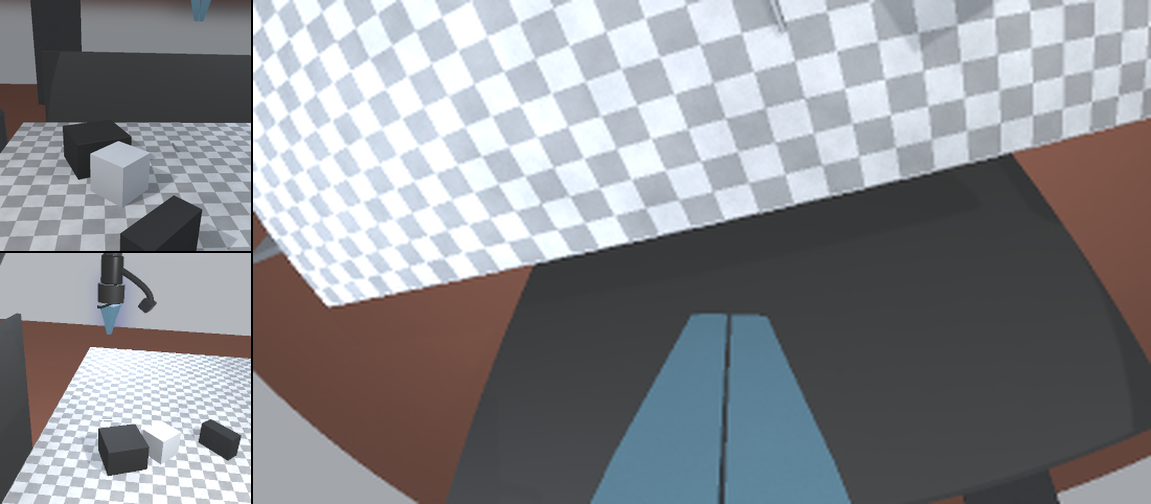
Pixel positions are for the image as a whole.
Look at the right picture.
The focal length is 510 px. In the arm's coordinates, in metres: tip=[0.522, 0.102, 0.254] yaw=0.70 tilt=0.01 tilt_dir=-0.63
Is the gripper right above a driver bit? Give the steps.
Driver bit: pixel (774, 7)
Spot straight below the gripper: (744, 13)
Error right in the image ≈ 0.018 m
Error up in the image ≈ 0.006 m
Image right, in the arm's axes = (cos(yaw), sin(yaw)) = (cos(0.70), sin(0.70)) = (0.765, 0.644)
Image up, in the arm's axes = (-sin(yaw), cos(yaw)) = (-0.644, 0.765)
Move = error right * image right + error up * image up = 0.018 * (0.765, 0.644) + 0.006 * (-0.644, 0.765) = (0.010, 0.016) m
Target = tip + move = (0.522, 0.102) + (0.010, 0.016) = (0.532, 0.118) m
Distance to move = sqrt(0.010^2 + 0.016^2) = 0.019 m
Lined up (within 0.02 m)? 0.019 < 0.02, so yes
